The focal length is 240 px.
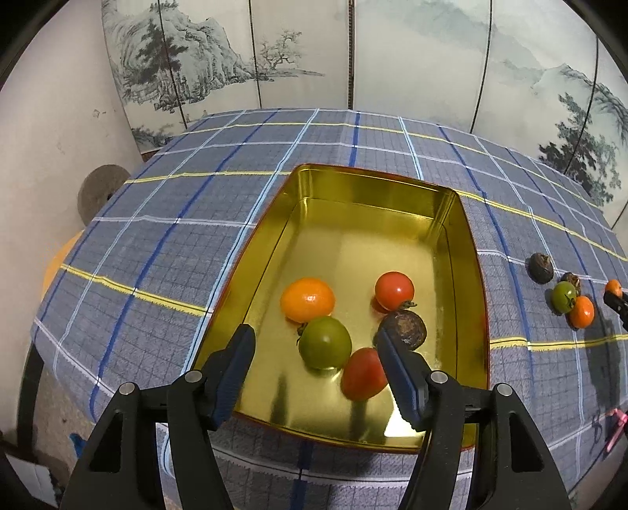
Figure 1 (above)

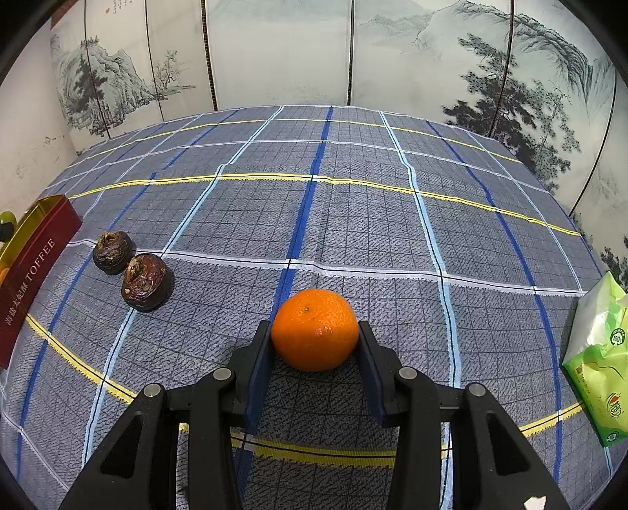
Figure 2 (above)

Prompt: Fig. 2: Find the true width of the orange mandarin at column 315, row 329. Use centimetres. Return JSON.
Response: {"estimate_cm": 3.7}

